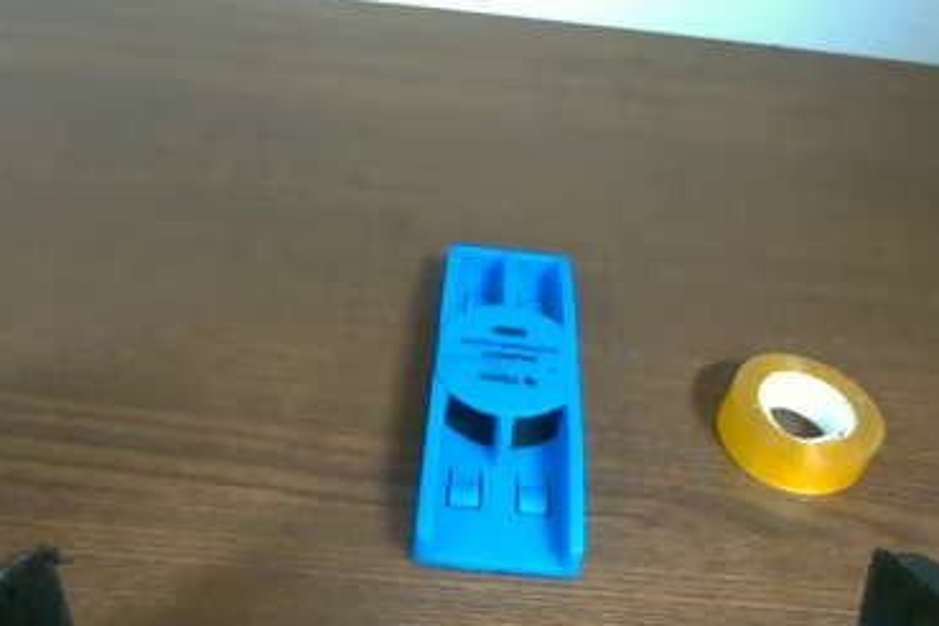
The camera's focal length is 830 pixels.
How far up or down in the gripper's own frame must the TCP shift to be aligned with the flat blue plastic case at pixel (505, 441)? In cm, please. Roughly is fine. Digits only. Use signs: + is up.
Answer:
-9
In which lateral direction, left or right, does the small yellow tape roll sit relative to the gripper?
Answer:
right
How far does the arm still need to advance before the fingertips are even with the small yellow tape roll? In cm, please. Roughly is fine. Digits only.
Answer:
20
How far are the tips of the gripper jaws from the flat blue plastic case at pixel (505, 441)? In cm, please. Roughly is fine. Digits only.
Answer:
18
